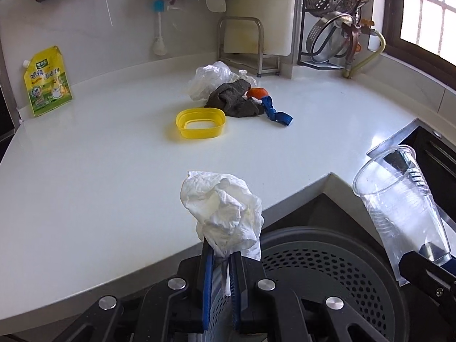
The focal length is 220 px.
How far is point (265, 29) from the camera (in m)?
0.453
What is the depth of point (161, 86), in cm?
49.5
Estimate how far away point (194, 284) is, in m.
0.082
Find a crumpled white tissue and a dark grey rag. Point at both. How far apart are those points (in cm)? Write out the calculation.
Crumpled white tissue: at (224, 215), depth ≈ 10.2 cm
Dark grey rag: at (233, 99), depth ≈ 33.9 cm
Difference in the image plane ≈ 15.4 cm
Depth difference = 33.9 − 10.2 = 23.7 cm
Straight-line distance = √(difference in the image plane² + depth difference²) = √(15.4² + 23.7²) = 28.3 cm
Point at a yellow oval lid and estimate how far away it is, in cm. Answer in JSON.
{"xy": [201, 122], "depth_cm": 34.1}
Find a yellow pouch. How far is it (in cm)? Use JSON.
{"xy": [47, 82], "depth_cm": 41.8}
